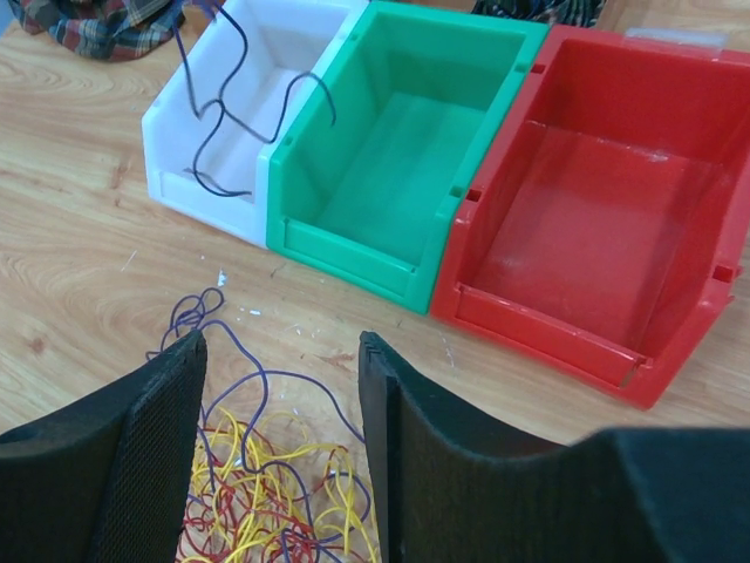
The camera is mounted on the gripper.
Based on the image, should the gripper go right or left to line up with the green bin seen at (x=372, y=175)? right
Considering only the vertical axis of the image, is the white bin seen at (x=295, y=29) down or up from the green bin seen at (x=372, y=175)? up
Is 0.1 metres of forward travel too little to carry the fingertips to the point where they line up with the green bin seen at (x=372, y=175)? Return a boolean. true
